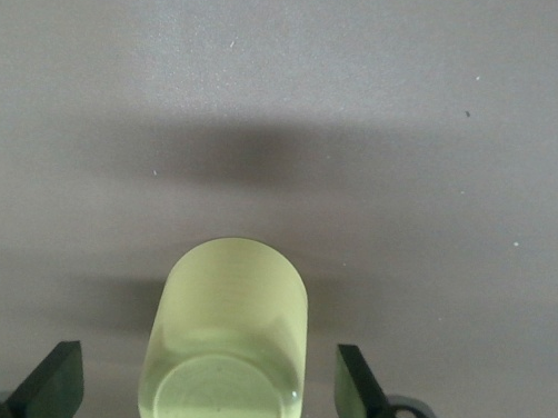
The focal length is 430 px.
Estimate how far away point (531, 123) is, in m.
0.201
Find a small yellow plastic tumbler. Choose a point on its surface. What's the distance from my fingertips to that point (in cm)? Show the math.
Where the fingertips would meet: pixel (213, 355), depth ~ 16.4 cm
Small yellow plastic tumbler: pixel (220, 396), depth ~ 14.0 cm
Forward = object depth - fingertip depth = 14.0 - 16.4 = -2.4 cm
Right of the fingertips ~ 0.4 cm
Down from the fingertips ~ 0.5 cm
Straight-line distance = sqrt(forward**2 + right**2 + down**2) = sqrt((-2.4)**2 + 0.4**2 + 0.5**2) = 2.5 cm
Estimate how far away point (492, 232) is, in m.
0.211
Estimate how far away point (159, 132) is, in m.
0.211
